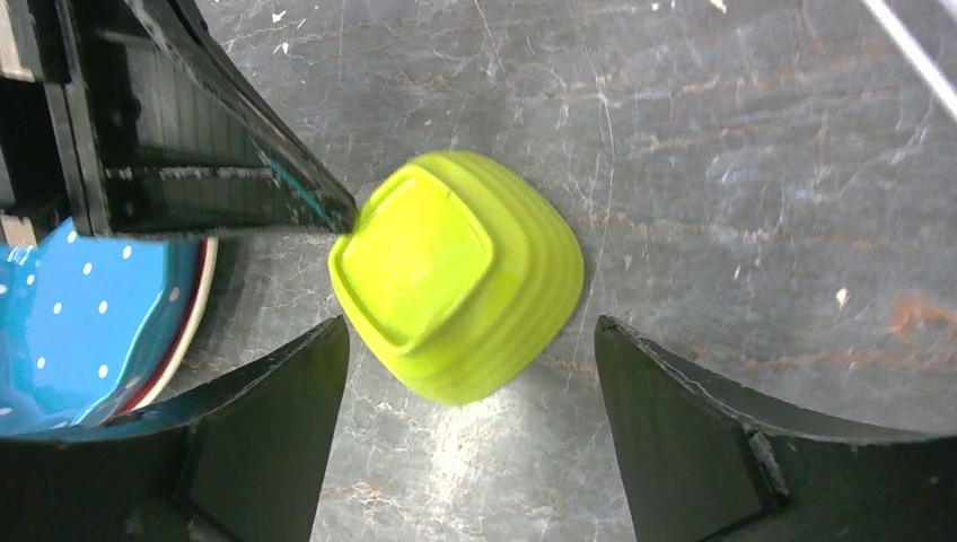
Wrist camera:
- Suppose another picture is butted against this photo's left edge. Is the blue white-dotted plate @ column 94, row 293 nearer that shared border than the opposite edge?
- yes
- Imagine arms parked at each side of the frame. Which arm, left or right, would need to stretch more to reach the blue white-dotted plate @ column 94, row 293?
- right
